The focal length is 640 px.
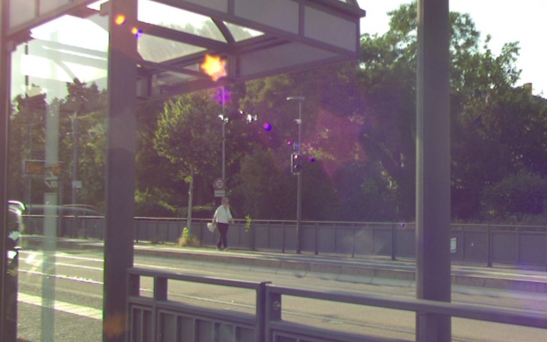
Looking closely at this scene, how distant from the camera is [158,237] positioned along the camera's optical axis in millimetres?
24773

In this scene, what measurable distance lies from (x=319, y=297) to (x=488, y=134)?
22.2 meters

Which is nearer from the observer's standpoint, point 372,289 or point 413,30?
point 413,30

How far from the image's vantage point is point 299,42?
4.81m

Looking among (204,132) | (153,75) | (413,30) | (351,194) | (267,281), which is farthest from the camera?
(351,194)

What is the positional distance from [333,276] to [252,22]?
10983 mm

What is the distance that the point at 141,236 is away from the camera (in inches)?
1010

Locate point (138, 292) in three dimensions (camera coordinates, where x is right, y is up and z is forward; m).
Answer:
(-2.51, -2.24, 12.47)

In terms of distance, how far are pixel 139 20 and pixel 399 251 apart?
548 inches

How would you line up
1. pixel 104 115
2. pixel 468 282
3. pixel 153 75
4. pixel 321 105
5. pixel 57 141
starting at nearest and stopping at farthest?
pixel 104 115 < pixel 57 141 < pixel 153 75 < pixel 468 282 < pixel 321 105

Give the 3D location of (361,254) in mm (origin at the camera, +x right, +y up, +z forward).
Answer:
(2418, -2205, 17330)

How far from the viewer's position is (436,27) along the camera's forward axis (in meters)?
1.90

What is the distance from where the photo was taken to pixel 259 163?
33.1 metres

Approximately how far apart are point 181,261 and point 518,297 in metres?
10.5

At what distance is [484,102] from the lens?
1314 inches

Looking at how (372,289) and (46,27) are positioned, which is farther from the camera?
(372,289)

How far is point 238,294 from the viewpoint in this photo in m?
12.2

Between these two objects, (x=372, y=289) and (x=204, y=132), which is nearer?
(x=372, y=289)

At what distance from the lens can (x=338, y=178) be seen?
114 feet

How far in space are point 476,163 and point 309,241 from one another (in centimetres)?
1557

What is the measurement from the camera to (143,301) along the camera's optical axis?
1144 centimetres

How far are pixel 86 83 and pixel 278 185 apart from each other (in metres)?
24.2

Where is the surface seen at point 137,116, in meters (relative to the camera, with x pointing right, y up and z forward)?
(-0.66, 0.26, 3.28)
